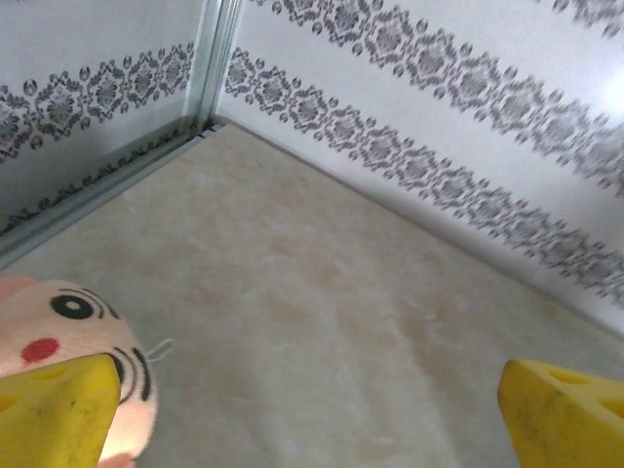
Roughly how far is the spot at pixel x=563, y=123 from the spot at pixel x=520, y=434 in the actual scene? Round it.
49 cm.
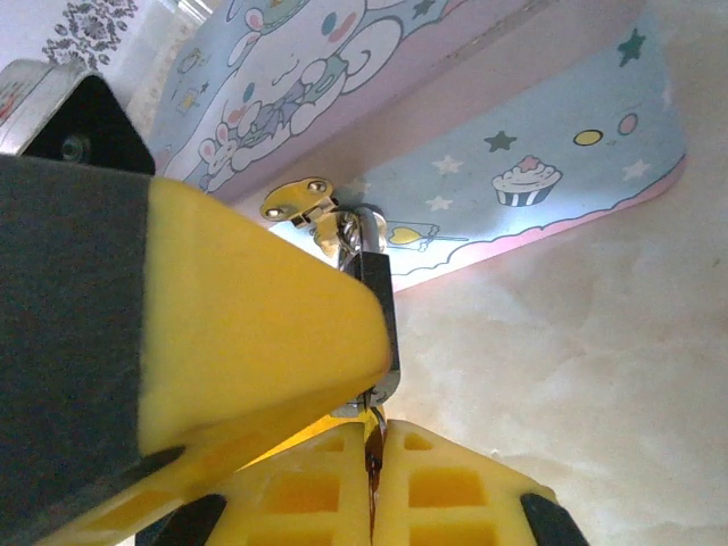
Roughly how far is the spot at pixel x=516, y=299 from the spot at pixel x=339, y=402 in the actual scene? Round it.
9 cm.
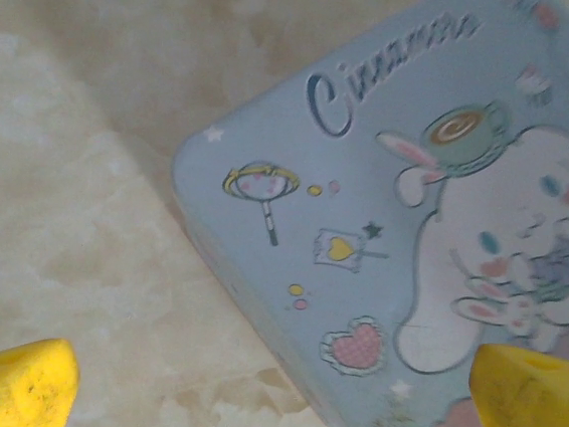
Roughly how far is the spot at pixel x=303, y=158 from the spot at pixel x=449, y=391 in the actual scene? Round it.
8 cm.
